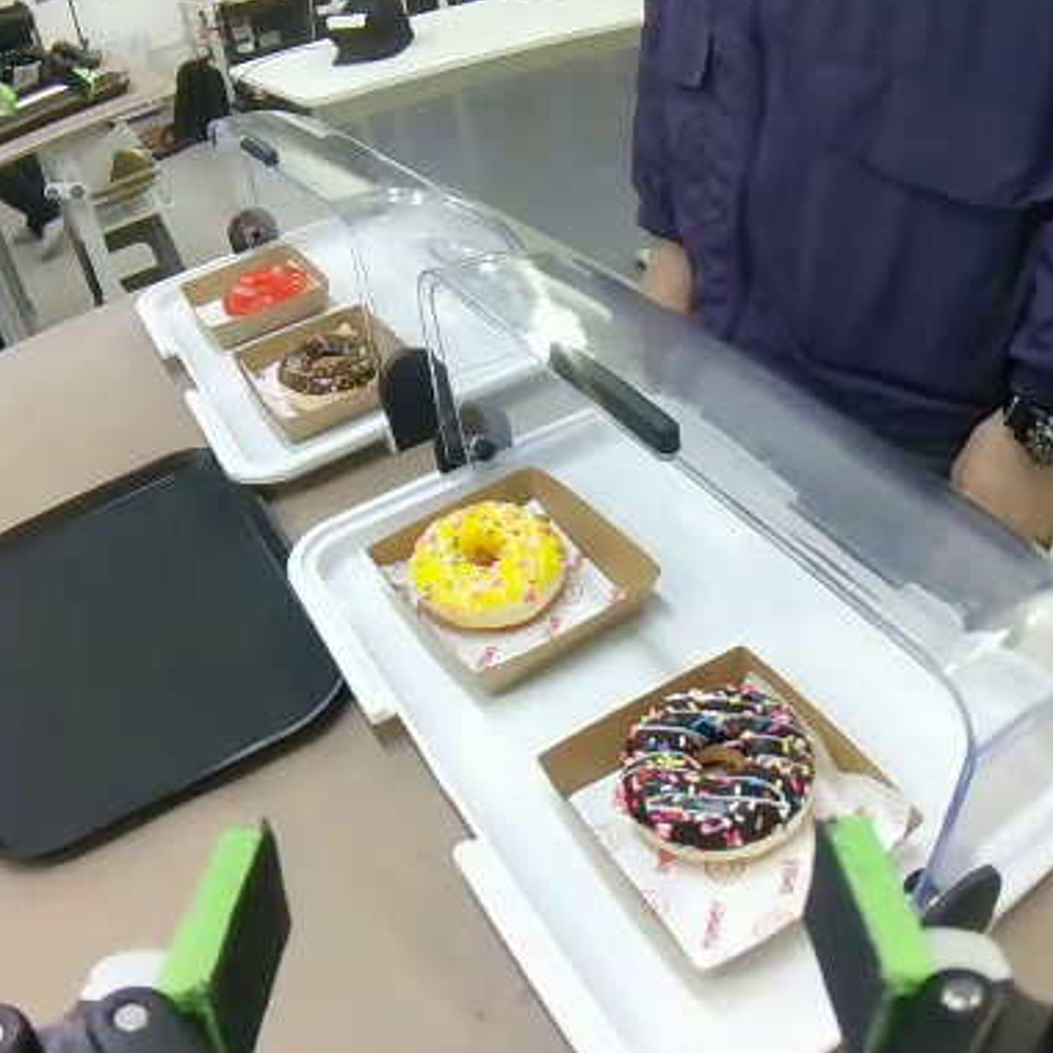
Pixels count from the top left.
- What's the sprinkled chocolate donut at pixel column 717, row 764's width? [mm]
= 89
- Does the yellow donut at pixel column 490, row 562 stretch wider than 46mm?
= yes
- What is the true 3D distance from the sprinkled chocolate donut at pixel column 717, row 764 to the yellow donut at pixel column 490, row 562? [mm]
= 208
